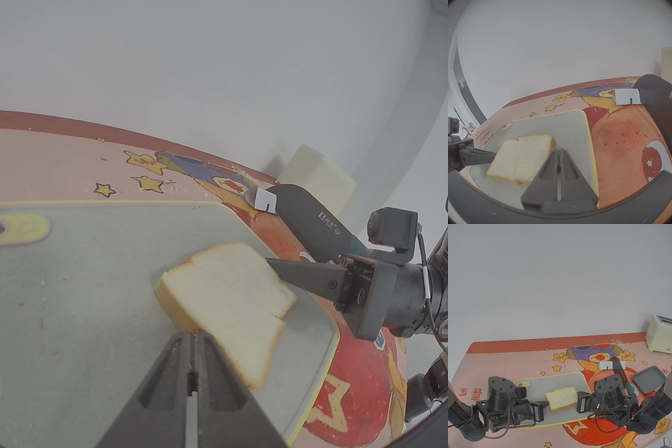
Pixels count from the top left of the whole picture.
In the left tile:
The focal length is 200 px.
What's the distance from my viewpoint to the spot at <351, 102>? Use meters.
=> 0.742 meters
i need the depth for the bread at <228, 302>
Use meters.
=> 0.107 meters
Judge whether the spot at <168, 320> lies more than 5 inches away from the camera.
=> Nope
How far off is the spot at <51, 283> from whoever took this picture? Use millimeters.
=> 70 millimeters
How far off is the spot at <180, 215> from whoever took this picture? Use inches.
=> 7.2 inches
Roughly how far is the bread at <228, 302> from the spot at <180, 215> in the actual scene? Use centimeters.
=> 10.2 centimeters
